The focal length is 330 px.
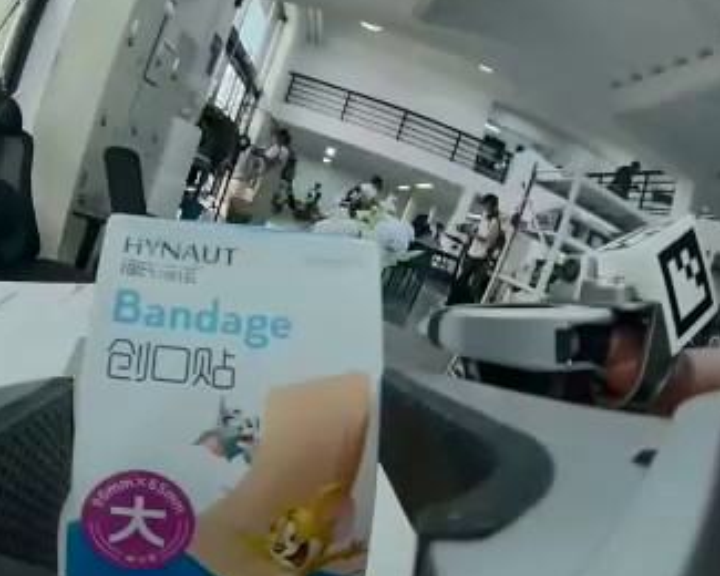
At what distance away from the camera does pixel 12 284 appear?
35.8cm

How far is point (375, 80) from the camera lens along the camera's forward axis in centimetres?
461.8

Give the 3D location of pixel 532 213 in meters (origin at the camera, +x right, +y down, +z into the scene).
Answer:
(1.459, -0.558, 2.816)

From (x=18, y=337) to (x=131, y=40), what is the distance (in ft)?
5.70

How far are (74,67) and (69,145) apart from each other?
1.460ft

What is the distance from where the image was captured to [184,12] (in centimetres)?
200.1

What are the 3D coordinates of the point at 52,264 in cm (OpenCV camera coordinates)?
(-118.1, -4.4, 93.5)

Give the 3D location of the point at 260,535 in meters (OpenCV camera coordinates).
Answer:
(-0.020, 0.063, 0.075)

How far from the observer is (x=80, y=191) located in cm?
125.9

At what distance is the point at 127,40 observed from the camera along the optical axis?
110.0 cm

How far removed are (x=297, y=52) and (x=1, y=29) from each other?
14.077 ft

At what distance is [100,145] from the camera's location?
1.27m

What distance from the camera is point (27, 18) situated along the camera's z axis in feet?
2.74

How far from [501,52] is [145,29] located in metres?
2.65

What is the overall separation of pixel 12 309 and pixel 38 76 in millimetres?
1809

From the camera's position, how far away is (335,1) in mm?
2141

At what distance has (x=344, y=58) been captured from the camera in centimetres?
446.9
